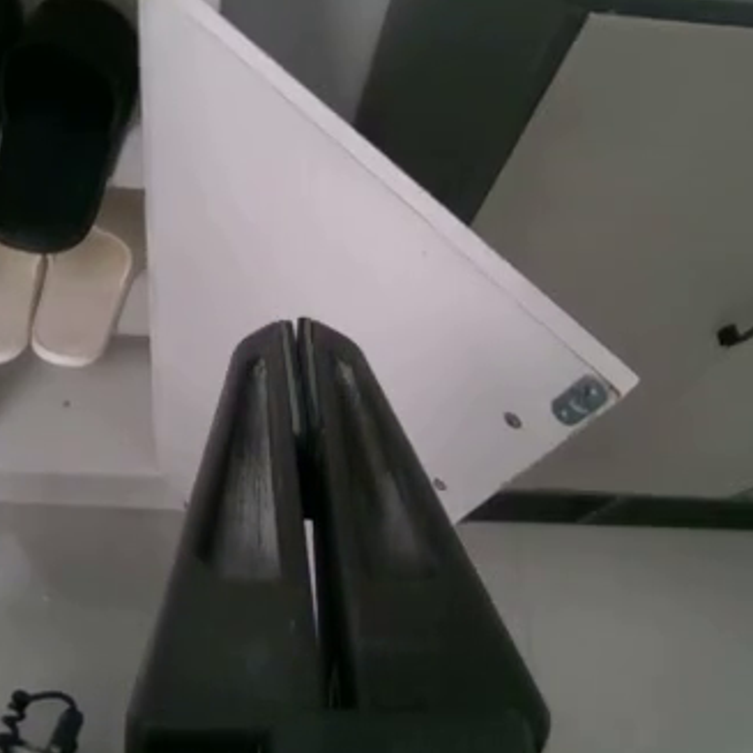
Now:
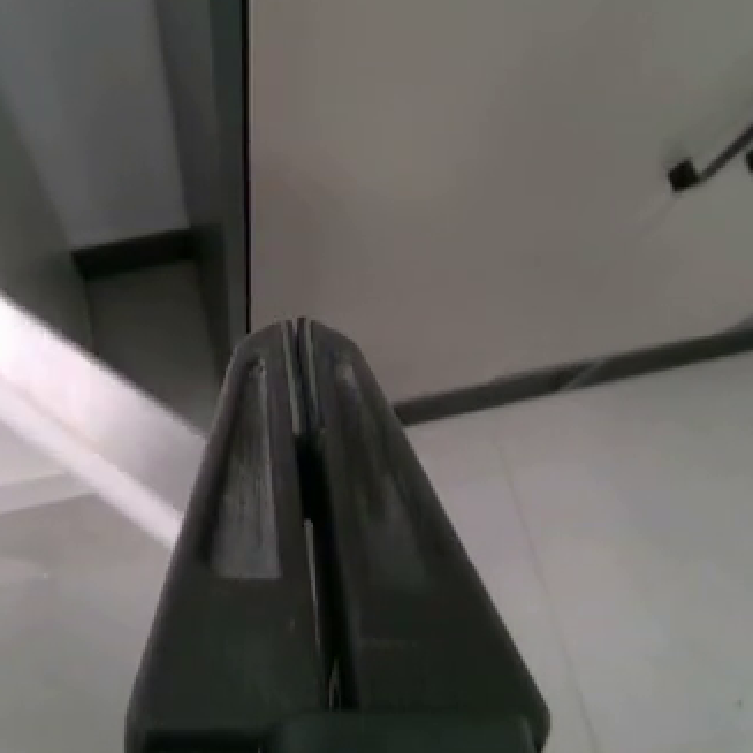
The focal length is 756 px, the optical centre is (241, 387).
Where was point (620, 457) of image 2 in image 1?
[619, 595]
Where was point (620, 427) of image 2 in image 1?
[623, 569]
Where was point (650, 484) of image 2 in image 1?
[641, 625]
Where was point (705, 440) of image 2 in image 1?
[694, 600]
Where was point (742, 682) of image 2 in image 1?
out of view
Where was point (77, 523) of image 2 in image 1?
[141, 533]
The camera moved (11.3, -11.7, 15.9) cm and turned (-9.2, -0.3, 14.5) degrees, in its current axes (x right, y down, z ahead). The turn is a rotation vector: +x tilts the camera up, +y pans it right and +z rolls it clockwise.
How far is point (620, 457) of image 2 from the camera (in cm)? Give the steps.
Match in image 1: (619, 595)
Lens distortion: small
Corrected for the turn = (619, 595) rotated by (9.2, 0.3, -14.5) degrees = (640, 372)
Parallax in y = 372 − 457 = -85 px
Pixels from centre = 372 − 387 = -15 px
Depth = (focal length × move down − pixels from centre × move ahead) ÷ parallax = (756 × (-11.7) − (-15) × 15.9) ÷ (-85) = (-8845.2 − (-238.5)) ÷ (-85) = -8606.7 ÷ (-85) = 101.3 cm
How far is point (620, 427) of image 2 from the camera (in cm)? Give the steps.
Match in image 1: (623, 569)
Lens distortion: small
Corrected for the turn = (623, 569) rotated by (9.2, 0.3, -14.5) degrees = (640, 346)
Parallax in y = 346 − 427 = -81 px
Pixels from centre = 346 − 387 = -41 px
Depth = (focal length × move down − pixels from centre × move ahead) ÷ parallax = (756 × (-11.7) − (-41) × 15.9) ÷ (-81) = (-8845.2 − (-651.9)) ÷ (-81) = -8193.3 ÷ (-81) = 101.2 cm
